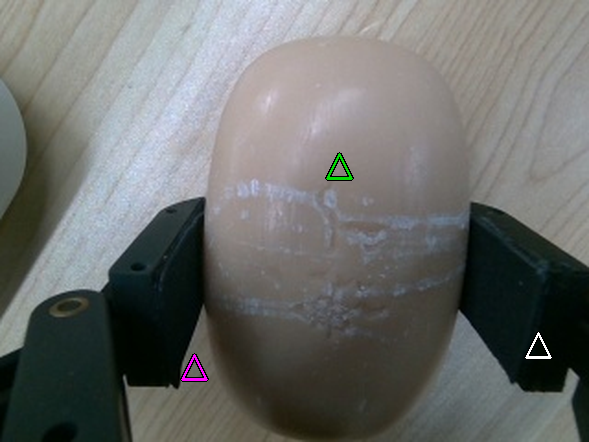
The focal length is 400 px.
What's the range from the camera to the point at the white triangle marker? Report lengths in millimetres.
68 millimeters
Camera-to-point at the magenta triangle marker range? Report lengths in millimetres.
109 millimeters
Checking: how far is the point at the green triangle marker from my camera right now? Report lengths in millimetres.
68 millimeters
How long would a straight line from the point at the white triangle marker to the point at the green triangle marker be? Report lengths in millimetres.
45 millimeters
